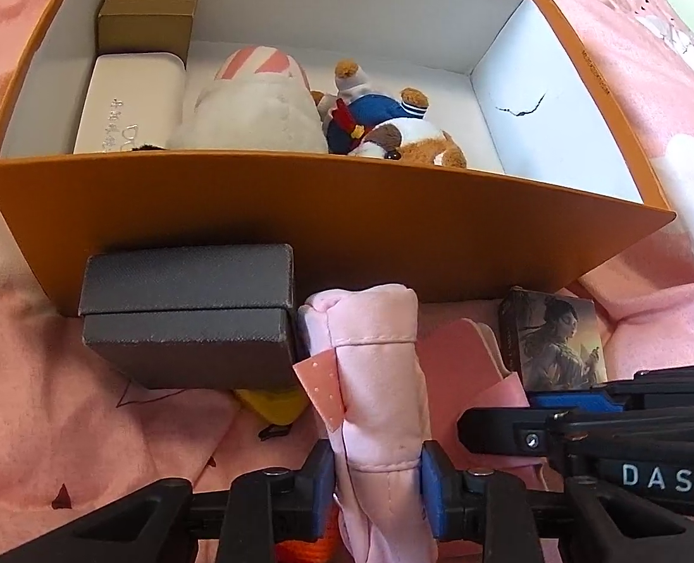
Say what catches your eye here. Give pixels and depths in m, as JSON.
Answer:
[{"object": "rolled pale pink fabric pouch", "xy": [374, 373], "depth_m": 0.135}, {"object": "gold rectangular carton", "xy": [147, 19], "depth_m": 0.230}, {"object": "dark grey lidded rigid box", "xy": [190, 315], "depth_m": 0.145}, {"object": "white-and-pink striped plush", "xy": [254, 102], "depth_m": 0.199}]

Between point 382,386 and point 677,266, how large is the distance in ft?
0.85

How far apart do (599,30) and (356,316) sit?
370 millimetres

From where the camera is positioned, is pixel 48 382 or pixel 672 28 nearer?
pixel 48 382

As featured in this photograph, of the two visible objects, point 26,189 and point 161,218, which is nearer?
point 26,189

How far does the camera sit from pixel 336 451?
134 mm

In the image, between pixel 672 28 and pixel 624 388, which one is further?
pixel 672 28

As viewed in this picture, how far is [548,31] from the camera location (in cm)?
28.4

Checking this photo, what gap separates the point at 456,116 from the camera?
1.150 feet

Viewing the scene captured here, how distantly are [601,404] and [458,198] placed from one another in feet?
0.34

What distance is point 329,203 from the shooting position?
0.16 meters

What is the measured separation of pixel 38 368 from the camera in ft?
0.51

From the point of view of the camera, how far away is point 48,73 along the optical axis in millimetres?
148

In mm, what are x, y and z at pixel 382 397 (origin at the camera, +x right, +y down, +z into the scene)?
(10, 34, 134)

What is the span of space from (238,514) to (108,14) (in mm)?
272

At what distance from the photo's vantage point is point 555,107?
286 mm

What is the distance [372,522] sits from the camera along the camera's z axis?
128 millimetres

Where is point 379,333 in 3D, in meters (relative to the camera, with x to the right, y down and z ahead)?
(0.010, 0.016, 0.140)
